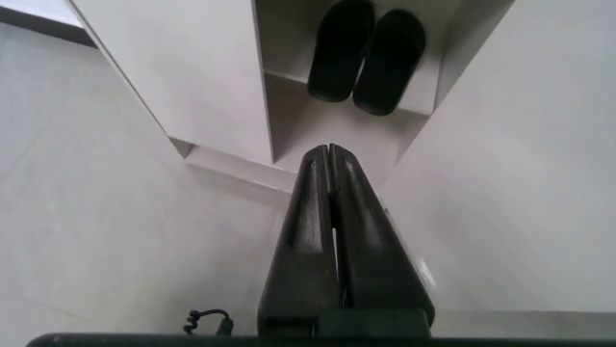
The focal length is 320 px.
> How far apart are the spot at 172,219 and the spot at 321,118 in real space, point to point?
18.7 in.
> What's the difference between how far the spot at 90,132 is and how far the spot at 21,280 is from the camera?
5.4 in.
> From where this photo was taken, how far away is the spot at 75,146?
36.6 in.
> The spot at 321,118 — depth?
30.5 in.
> How far is the spot at 172,219 from where the picture was taken?
32.9 in.
> What depth does the camera see the spot at 153,234 at?
32.4 in.
> If you stretched a string from the spot at 127,234 straight to the spot at 21,280, how long would it be?
11.3 in.
